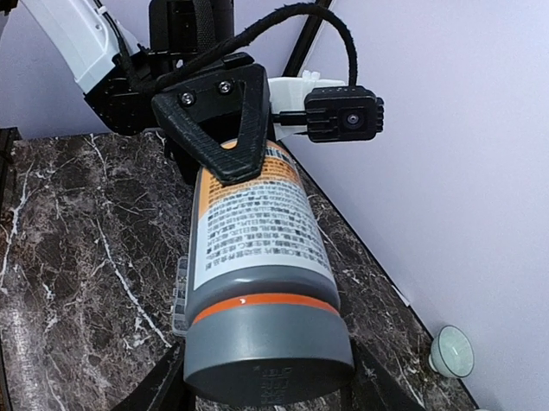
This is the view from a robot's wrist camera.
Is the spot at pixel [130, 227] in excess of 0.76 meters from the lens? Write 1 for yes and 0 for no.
0
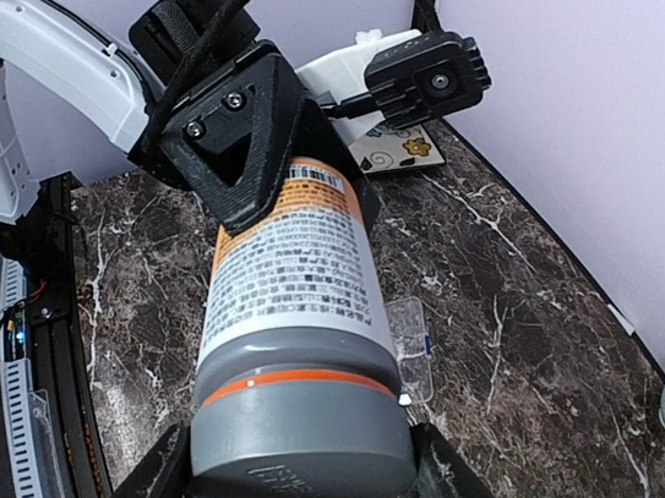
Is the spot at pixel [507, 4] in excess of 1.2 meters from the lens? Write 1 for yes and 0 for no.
0
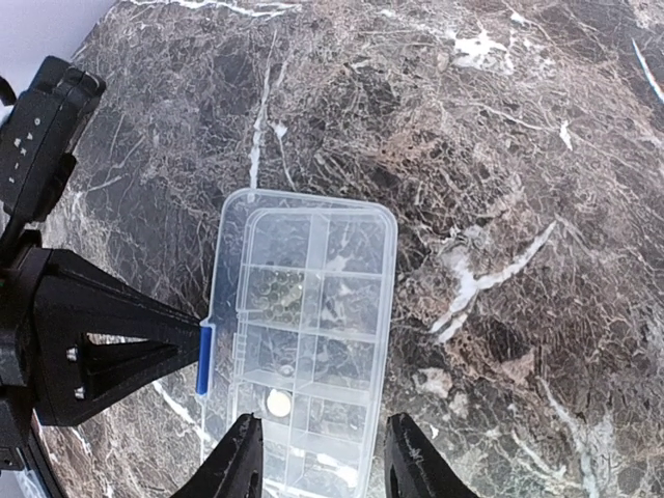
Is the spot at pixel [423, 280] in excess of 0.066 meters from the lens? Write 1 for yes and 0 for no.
1
